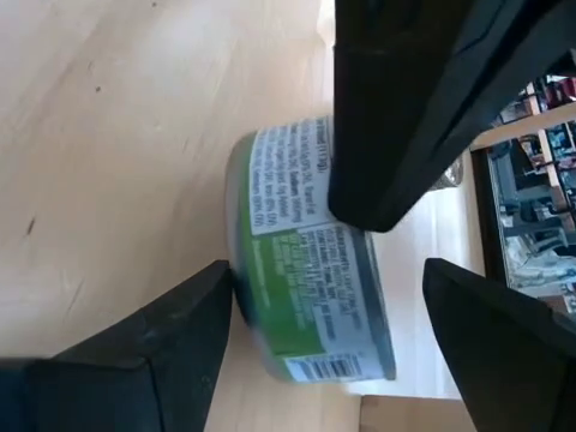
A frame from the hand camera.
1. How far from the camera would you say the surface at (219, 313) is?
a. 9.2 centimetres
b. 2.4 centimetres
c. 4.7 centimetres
a
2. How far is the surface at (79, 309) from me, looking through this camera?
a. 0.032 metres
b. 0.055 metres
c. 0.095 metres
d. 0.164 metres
c
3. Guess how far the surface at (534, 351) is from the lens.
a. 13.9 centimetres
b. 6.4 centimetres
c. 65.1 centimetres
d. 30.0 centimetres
b
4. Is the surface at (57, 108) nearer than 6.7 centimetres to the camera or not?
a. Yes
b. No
b
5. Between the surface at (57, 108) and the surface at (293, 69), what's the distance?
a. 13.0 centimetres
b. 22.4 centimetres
a
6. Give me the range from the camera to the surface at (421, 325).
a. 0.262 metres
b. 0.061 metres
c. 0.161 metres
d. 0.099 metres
a
